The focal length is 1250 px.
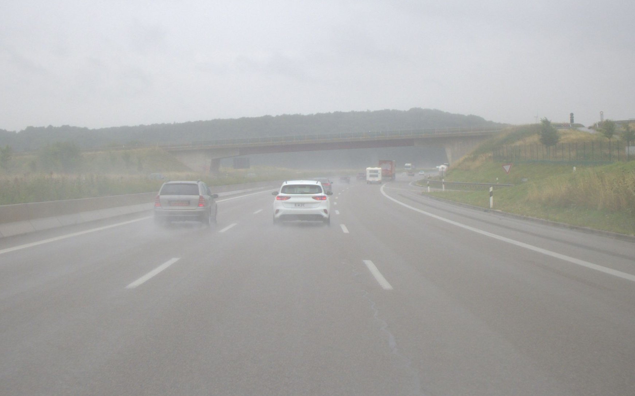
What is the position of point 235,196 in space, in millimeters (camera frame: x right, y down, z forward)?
(-2351, -53, 35927)

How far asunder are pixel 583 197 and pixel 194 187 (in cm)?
2408

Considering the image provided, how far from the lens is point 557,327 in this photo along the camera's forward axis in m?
12.7

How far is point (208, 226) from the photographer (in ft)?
118

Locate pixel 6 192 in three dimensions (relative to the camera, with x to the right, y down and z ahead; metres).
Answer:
(-8.49, -0.15, 34.07)

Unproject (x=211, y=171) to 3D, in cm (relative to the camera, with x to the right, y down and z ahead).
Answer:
(-307, -78, 3603)

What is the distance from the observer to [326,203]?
37.4 metres

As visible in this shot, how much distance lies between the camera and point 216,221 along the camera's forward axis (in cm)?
3608

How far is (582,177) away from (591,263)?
136 feet

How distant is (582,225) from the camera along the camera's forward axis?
39028 millimetres

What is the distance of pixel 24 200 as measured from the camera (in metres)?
33.8

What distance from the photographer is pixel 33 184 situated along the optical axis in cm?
3554

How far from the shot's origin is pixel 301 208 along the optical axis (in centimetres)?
3742

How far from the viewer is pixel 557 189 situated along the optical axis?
62.0m

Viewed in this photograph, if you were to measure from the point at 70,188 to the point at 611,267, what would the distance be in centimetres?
2283
